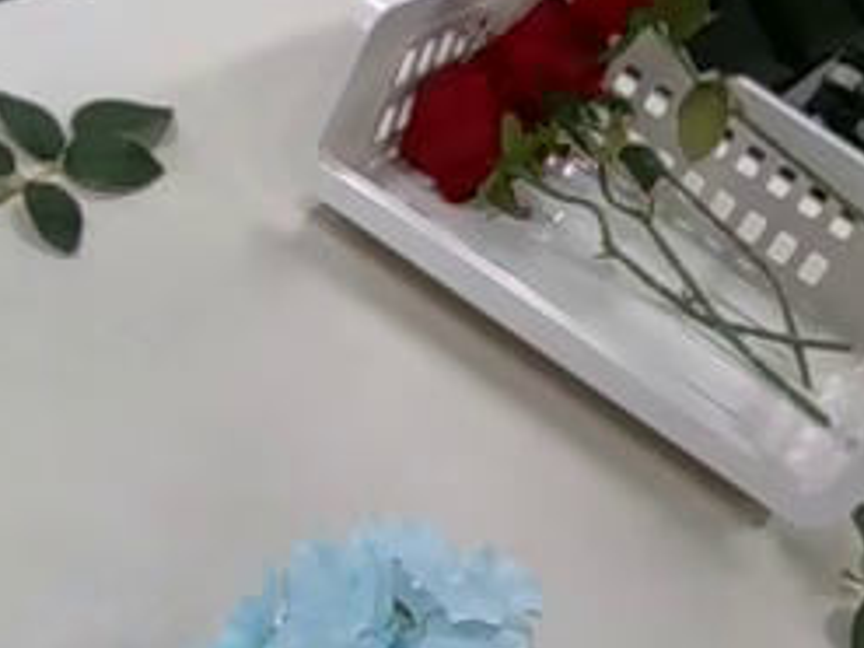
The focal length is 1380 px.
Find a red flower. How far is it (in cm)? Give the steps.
Position in the image: (456, 124)
Edge pixels: (420, 170), (495, 87)
Apparent size = √((495 − 420)² + (170 − 87)²) = 112 px
Real size ≈ 6.6 cm
Distance = focal length × real size ÷ apparent size = 1380 × 6.6 ÷ 112 = 81.3 cm
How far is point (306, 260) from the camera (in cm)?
73.1
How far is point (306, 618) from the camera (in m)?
0.432
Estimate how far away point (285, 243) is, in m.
0.737
